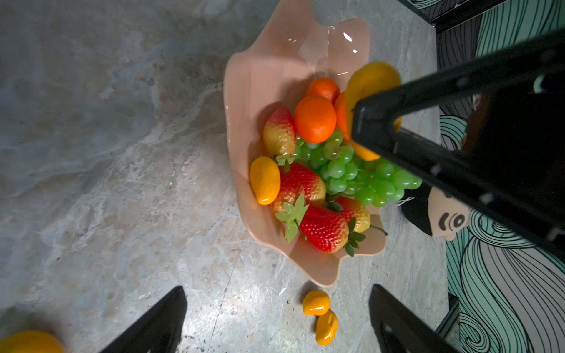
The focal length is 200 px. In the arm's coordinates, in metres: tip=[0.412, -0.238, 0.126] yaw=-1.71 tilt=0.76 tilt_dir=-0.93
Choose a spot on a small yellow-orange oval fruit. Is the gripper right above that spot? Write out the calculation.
Small yellow-orange oval fruit: pixel (316, 299)
Going straight down, the gripper lands at: (211, 240)
Gap right in the picture ≈ 0.122 m
Gap up in the picture ≈ -0.081 m
Picture right, in the arm's axes = (cos(yaw), sin(yaw)) = (cos(-1.71), sin(-1.71)) = (-0.139, -0.990)
Picture up, in the arm's axes = (-sin(yaw), cos(yaw)) = (0.990, -0.139)
Move = gap right × picture right + gap up × picture up = 0.122 × (-0.139, -0.990) + (-0.081) × (0.990, -0.139) = (-0.097, -0.110) m
Target = tip + move = (0.412, -0.238) + (-0.097, -0.110) = (0.315, -0.348) m
Distance to move = √((-0.097)² + (-0.110)²) = 0.147 m
Lined up (within 0.02 m)? 0.147 ≥ 0.02, so no
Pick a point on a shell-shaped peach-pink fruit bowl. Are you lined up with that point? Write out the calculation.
Shell-shaped peach-pink fruit bowl: pixel (299, 50)
Going straight down, the gripper lands at: (211, 240)
Gap right in the picture ≈ 0.074 m
Gap up in the picture ≈ 0.178 m
Picture right, in the arm's axes = (cos(yaw), sin(yaw)) = (cos(-1.71), sin(-1.71)) = (-0.139, -0.990)
Picture up, in the arm's axes = (-sin(yaw), cos(yaw)) = (0.990, -0.139)
Move = gap right × picture right + gap up × picture up = 0.074 × (-0.139, -0.990) + 0.178 × (0.990, -0.139) = (0.166, -0.098) m
Target = tip + move = (0.412, -0.238) + (0.166, -0.098) = (0.578, -0.336) m
Distance to move = √(0.166² + (-0.098)²) = 0.193 m
Lined up (within 0.02 m)? 0.193 ≥ 0.02, so no
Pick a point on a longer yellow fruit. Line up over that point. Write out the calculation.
Longer yellow fruit: pixel (263, 171)
Going straight down, the gripper lands at: (211, 240)
Gap right in the picture ≈ 0.027 m
Gap up in the picture ≈ 0.060 m
Picture right, in the arm's axes = (cos(yaw), sin(yaw)) = (cos(-1.71), sin(-1.71)) = (-0.139, -0.990)
Picture up, in the arm's axes = (-sin(yaw), cos(yaw)) = (0.990, -0.139)
Move = gap right × picture right + gap up × picture up = 0.027 × (-0.139, -0.990) + 0.060 × (0.990, -0.139) = (0.056, -0.035) m
Target = tip + move = (0.412, -0.238) + (0.056, -0.035) = (0.468, -0.273) m
Distance to move = √(0.056² + (-0.035)²) = 0.066 m
Lined up before moving (within 0.02 m)? 0.066 ≥ 0.02, so no
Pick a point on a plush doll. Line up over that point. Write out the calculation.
Plush doll: pixel (434, 211)
Going straight down, the gripper lands at: (211, 240)
Gap right in the picture ≈ 0.356 m
Gap up in the picture ≈ 0.010 m
Picture right, in the arm's axes = (cos(yaw), sin(yaw)) = (cos(-1.71), sin(-1.71)) = (-0.139, -0.990)
Picture up, in the arm's axes = (-sin(yaw), cos(yaw)) = (0.990, -0.139)
Move = gap right × picture right + gap up × picture up = 0.356 × (-0.139, -0.990) + 0.010 × (0.990, -0.139) = (-0.040, -0.354) m
Target = tip + move = (0.412, -0.238) + (-0.040, -0.354) = (0.372, -0.592) m
Distance to move = √((-0.040)² + (-0.354)²) = 0.356 m
Lined up before moving (within 0.02 m)? 0.356 ≥ 0.02, so no
